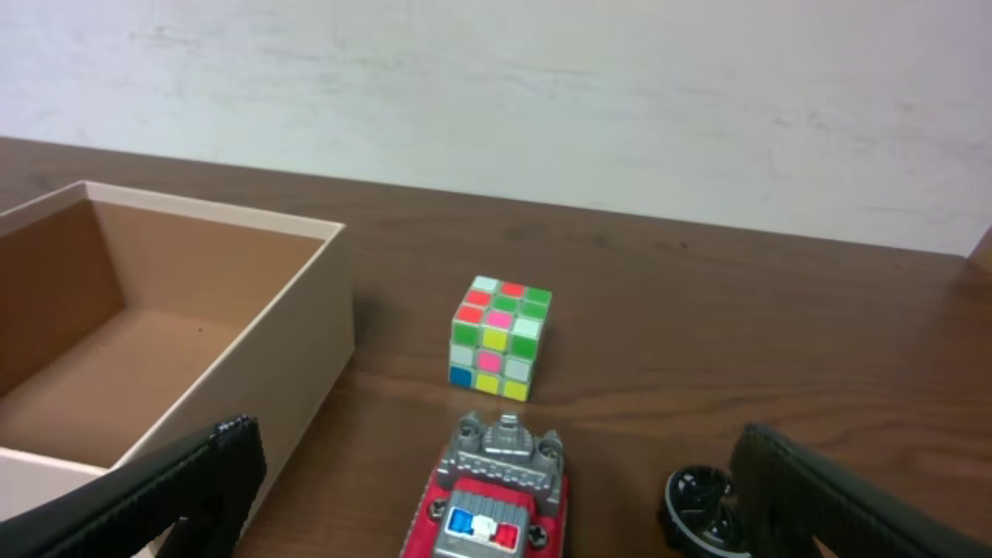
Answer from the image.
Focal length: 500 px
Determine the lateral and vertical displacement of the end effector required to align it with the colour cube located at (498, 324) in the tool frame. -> 0.003 m right, 0.085 m down
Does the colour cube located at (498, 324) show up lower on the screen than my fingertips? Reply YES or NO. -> NO
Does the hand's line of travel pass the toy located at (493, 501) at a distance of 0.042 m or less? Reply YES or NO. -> NO
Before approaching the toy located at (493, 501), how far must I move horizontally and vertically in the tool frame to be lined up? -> 0.001 m right, 0.078 m down
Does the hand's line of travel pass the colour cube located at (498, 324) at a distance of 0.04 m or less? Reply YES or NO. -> NO
